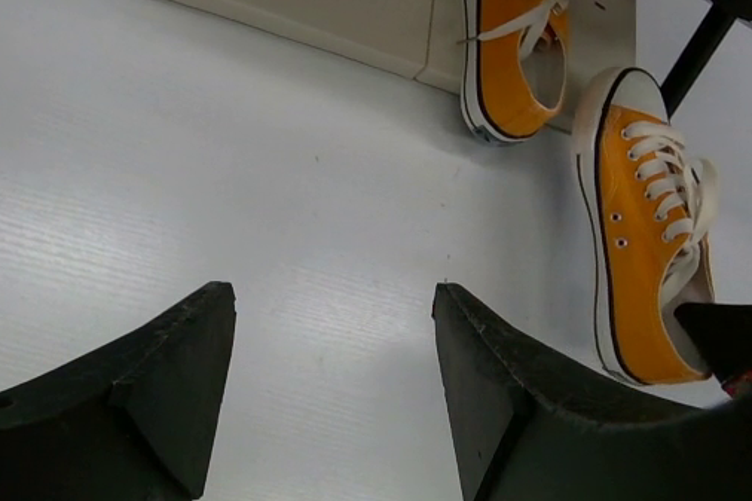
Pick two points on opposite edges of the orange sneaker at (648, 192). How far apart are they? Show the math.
True size ≈ 24.1 cm
Opposite edges: (634, 69), (670, 382)
Size in the image = sqrt((670 - 634)^2 + (382 - 69)^2) = 315 px
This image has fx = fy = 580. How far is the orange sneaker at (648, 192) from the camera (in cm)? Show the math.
Depth = focal length * true size / size in the image = 580 * 24.1 / 315 = 44.4 cm
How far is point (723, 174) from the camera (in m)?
0.630
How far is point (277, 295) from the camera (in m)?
0.426
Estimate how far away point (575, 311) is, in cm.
52.5
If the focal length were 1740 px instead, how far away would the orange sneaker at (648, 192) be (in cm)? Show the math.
Depth = focal length * true size / size in the image = 1740 * 24.1 / 315 = 133.1 cm
